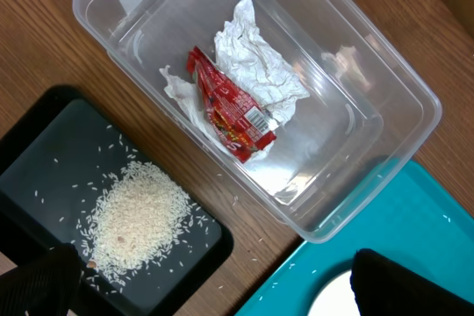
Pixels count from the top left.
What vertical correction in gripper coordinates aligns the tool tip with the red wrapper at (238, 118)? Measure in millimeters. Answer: down 26 millimeters
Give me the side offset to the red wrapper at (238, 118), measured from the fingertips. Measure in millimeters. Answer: right 24 millimeters
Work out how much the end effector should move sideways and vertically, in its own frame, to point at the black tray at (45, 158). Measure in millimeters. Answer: left 206 millimeters; down 77 millimeters
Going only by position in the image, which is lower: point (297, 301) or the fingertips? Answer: point (297, 301)
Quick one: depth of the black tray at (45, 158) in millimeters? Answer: around 340 millimeters
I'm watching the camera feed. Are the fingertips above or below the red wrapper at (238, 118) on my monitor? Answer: below
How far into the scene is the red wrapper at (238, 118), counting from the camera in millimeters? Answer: around 316 millimeters
